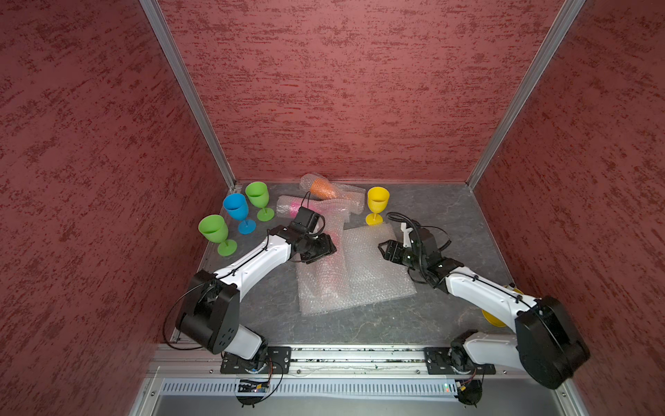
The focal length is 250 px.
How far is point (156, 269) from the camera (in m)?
0.766
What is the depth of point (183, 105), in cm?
89.8
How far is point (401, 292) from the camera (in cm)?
87.4
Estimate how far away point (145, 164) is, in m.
0.718
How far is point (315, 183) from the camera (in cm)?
111.2
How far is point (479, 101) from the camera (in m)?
0.942
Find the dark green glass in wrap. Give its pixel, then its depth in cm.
(257, 192), 102.8 cm
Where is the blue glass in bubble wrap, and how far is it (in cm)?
(237, 204), 97.4 cm
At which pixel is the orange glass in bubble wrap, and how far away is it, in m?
(316, 185), 1.110 m
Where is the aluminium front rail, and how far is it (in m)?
(328, 360), 0.768 m
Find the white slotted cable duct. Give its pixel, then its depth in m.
(285, 387), 0.719 m
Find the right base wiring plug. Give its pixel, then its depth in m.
(467, 389), 0.722 m
